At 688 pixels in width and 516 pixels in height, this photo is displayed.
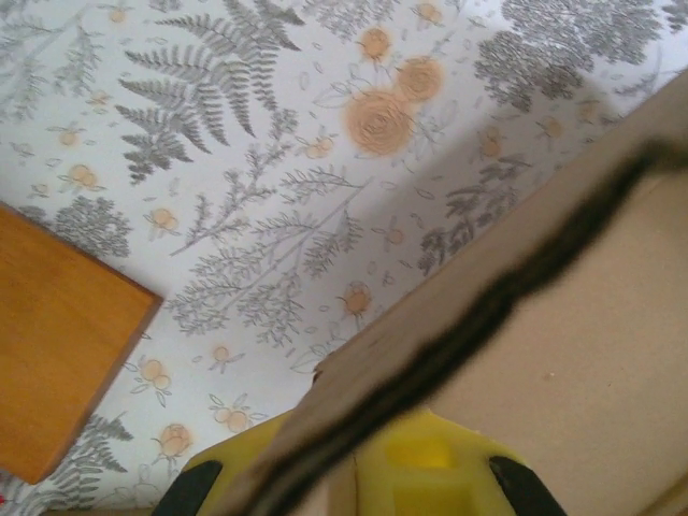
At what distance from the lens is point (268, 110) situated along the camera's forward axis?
10.88 inches

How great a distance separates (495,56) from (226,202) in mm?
210

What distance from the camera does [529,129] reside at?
0.286 m

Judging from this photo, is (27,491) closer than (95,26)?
Yes

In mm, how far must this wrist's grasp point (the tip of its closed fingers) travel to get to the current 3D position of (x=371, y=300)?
175

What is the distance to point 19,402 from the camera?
233mm

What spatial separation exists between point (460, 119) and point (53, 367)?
0.294m

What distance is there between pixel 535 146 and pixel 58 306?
0.317 metres

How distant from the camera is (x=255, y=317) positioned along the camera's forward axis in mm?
263

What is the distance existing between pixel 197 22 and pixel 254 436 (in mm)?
294

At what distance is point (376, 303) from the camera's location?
268mm

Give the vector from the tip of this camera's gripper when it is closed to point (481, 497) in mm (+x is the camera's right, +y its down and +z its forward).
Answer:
(16, -2, -38)

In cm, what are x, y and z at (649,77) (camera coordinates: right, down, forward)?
(21.5, -12.9, 29.5)

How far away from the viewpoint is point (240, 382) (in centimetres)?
25.8

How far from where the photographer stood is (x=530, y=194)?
281mm

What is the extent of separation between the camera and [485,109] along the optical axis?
28.6cm

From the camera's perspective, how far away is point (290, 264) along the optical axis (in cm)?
26.7

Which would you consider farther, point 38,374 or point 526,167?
point 526,167

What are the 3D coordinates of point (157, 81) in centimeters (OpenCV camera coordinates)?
(-12.5, -11.7, 27.4)

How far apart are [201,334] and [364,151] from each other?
0.158 metres

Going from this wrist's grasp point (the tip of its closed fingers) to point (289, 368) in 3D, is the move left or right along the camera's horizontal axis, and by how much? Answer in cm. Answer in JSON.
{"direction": "left", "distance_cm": 3.8}

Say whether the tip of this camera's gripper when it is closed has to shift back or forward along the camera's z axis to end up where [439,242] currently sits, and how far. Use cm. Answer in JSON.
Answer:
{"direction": "forward", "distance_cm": 18.1}

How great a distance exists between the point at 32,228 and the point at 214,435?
16.3cm

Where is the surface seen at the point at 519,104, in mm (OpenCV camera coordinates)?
(119, -106, 288)

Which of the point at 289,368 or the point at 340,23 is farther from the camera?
the point at 340,23
